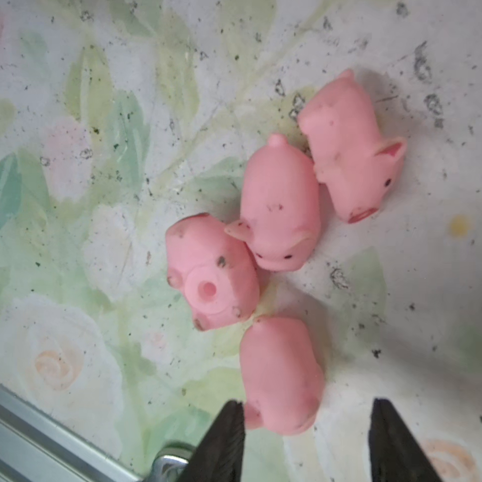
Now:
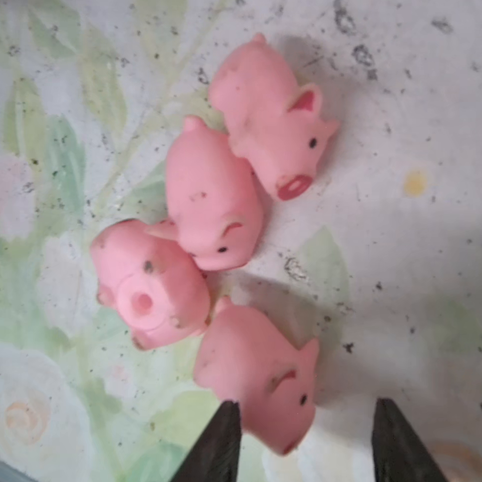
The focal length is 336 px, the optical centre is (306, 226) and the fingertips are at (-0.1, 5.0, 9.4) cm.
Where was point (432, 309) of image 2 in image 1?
[454, 334]
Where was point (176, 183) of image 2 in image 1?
[255, 191]
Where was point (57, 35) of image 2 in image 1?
[136, 12]
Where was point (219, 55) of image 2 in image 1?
[299, 73]
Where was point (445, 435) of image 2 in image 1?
[446, 436]
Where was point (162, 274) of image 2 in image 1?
[230, 269]
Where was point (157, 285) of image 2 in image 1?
[224, 278]
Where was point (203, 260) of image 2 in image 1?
[265, 262]
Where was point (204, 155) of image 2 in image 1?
[286, 172]
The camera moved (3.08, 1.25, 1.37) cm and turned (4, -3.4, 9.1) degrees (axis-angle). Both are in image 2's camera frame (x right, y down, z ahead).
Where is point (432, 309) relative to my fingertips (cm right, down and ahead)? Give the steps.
Match in image 1: (454, 334)
Lens distortion: small
Corrected for the turn = (454, 334) rotated by (-4, 3.4, -9.1) degrees = (500, 336)
Parallax in x = 500 - 432 = 68 px
Pixels from centre = 500 - 306 = 194 px
Depth = (focal length * move right - pixels from centre * move ahead) / parallax = (336 * 3.08 - 194 * 1.37) / 68 = (1034.88 - 265.78) / 68 = 769.1 / 68 = 11.3 cm
Right of the camera ≈ 4.2 cm
Down from the camera ≈ 2.6 cm
Offset = (right, down, depth) - fingertips = (4.2, 2.6, 11.3) - (-0.1, 5.0, 9.4) = (4.3, -2.4, 1.9) cm
Between the fingers? no
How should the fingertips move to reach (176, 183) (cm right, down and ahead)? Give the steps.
Match in image 1: (255, 191)
Lens distortion: small
Corrected for the turn = (255, 191) rotated by (-4, 3.4, -9.1) degrees = (272, 221)
Parallax in x = 272 - 176 = 96 px
Pixels from centre = 272 - 306 = -34 px
Depth = (focal length * move right - pixels from centre * move ahead) / parallax = (336 * 3.08 - (-34) * 1.37) / 96 = (1034.88 - (-46.58)) / 96 = 1081.46 / 96 = 11.3 cm
Right of the camera = (x - centre x) * depth / focal length = (176 - 306) * 11.3 / 336 = -4.4 cm
Down from the camera = (y - centre y) * depth / focal length = (183 - 226) * 11.3 / 336 = -1.4 cm
Offset = (right, down, depth) - fingertips = (-4.4, -1.4, 11.3) - (-0.1, 5.0, 9.4) = (-4.3, -6.4, 1.9) cm
Between the fingers? no
